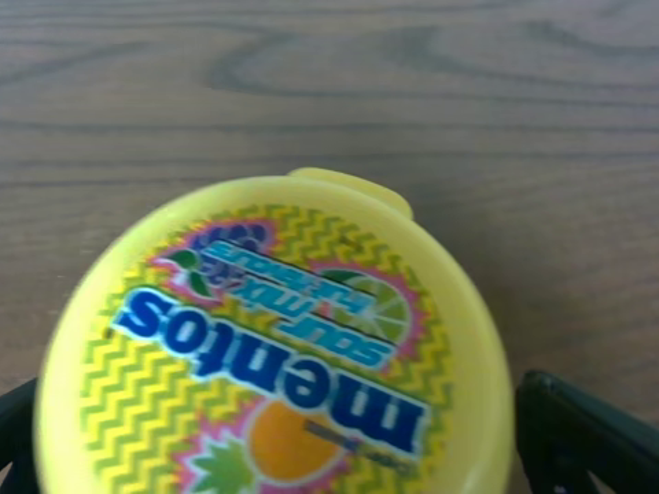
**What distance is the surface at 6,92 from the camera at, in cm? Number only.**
19.8

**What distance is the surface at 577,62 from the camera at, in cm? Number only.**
23.2

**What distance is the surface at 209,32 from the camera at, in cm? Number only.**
23.0

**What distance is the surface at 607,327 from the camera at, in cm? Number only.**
15.6

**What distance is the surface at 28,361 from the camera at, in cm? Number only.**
13.5

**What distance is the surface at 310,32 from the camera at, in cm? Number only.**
23.4

